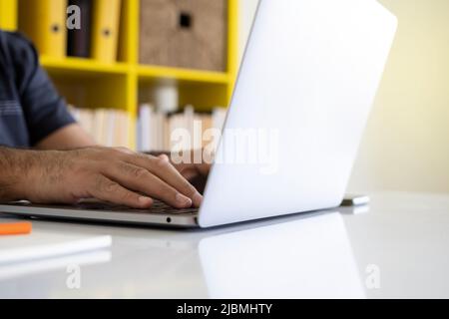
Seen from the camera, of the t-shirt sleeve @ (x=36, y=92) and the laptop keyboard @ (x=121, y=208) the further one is the t-shirt sleeve.
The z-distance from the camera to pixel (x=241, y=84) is 69.4cm.
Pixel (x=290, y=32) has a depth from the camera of 72.5cm.
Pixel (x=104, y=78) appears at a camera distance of 175.5cm.
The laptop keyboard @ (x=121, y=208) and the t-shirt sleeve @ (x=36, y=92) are 61.5cm apart.
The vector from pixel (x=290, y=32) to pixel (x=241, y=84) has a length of 6.5cm.
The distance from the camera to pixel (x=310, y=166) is 80.3cm.
